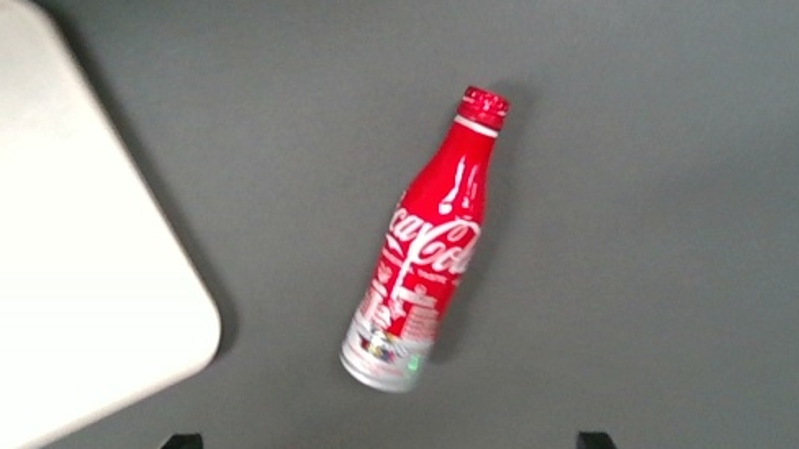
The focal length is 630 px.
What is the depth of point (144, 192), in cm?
40.3
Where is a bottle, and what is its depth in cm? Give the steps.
Pixel: (436, 223)
Opposite edges: (371, 386), (488, 92)
Size in pixels = √((488 − 371)² + (386 − 92)²) = 316 px
Real size ≈ 18.4 cm
Depth = focal length × real size ÷ size in pixels = 630 × 18.4 ÷ 316 = 36.7 cm
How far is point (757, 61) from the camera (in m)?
0.377
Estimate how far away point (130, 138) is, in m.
0.400
